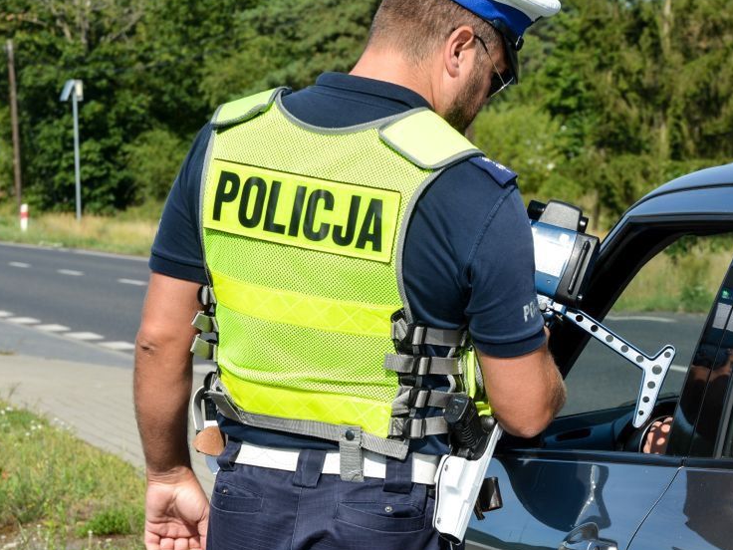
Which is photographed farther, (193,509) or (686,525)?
(193,509)

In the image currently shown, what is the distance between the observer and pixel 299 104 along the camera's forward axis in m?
2.47

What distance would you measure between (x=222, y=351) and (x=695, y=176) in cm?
104

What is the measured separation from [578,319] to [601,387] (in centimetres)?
52

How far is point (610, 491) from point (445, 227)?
2.06 feet

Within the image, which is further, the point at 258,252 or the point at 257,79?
the point at 257,79

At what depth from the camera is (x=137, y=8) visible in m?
56.6

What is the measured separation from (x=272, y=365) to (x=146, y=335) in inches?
12.9

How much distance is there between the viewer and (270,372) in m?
2.43

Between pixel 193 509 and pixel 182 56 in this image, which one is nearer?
pixel 193 509

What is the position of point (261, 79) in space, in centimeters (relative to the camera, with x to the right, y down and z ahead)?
(-419, -780, 5705)

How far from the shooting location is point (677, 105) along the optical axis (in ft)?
119

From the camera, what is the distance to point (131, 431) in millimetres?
9595

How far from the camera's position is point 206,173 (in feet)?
8.23

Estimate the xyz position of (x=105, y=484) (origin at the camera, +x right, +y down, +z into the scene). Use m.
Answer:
(-1.32, 1.06, 7.24)

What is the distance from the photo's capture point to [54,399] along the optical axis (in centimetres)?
1104

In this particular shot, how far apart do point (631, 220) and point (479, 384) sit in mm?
683

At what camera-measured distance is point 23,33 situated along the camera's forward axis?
57.5 m

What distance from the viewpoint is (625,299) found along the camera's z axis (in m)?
3.34

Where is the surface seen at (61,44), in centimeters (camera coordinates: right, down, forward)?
(-1202, -909, 5664)

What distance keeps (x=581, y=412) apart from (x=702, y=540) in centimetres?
109

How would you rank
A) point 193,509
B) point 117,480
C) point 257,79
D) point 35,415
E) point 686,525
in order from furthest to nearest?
1. point 257,79
2. point 35,415
3. point 117,480
4. point 193,509
5. point 686,525

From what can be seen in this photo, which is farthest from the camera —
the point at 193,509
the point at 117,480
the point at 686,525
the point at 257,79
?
the point at 257,79
